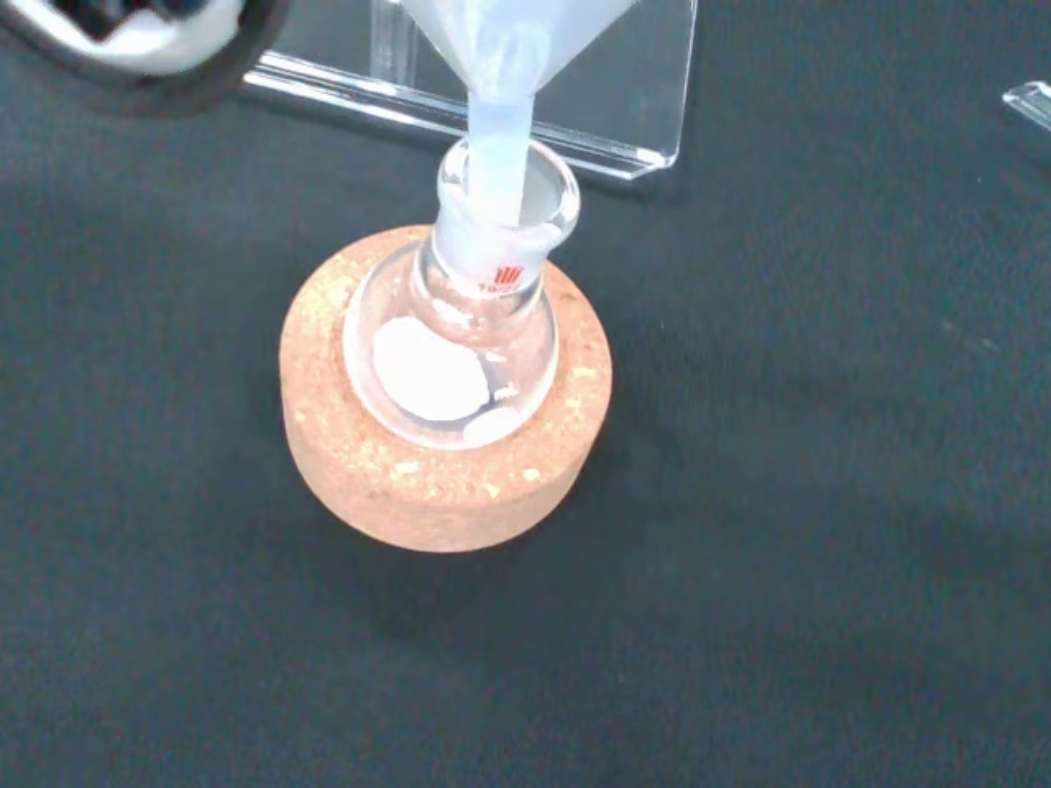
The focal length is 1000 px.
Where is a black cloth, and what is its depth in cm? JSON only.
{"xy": [785, 583], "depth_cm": 25.4}
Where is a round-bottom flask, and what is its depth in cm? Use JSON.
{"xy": [450, 332], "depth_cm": 21.1}
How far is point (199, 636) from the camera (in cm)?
22.3
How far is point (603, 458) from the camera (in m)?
0.26
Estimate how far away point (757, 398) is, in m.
0.28
